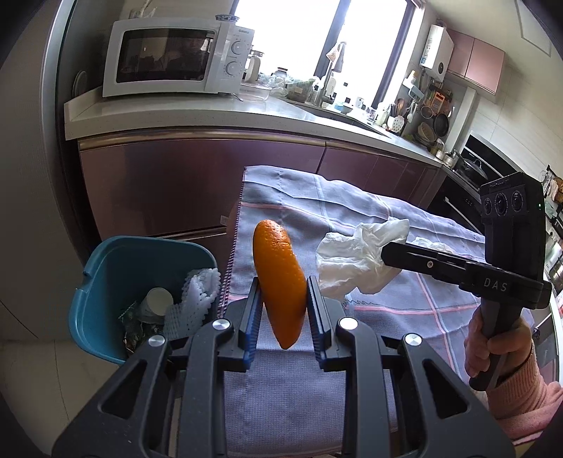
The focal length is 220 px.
From this vantage point, how far off is the peel located at x=280, y=282?
Answer:
10.6 cm
Which is nearer to the camera, would you say: pixel x=442, y=158 or pixel x=174, y=248?
Answer:
pixel x=174, y=248
Give me the direct distance from the peel located at x=280, y=282 to pixel x=277, y=388.
Answer:
10.9 cm
Range to the bin located at x=106, y=268?
Answer:
23.8 cm
Compare pixel x=393, y=177 with pixel x=321, y=136: which one is closer to the camera?
Answer:
pixel x=321, y=136
From this vantage point, how far off is pixel x=366, y=149?
Answer:
80.0 cm
How far is pixel x=277, y=388 from where the picture was taken?
Answer:
14.1 cm
How far are pixel x=366, y=149 and the bin located at x=106, y=268 from each other?
Answer:
90.7 cm
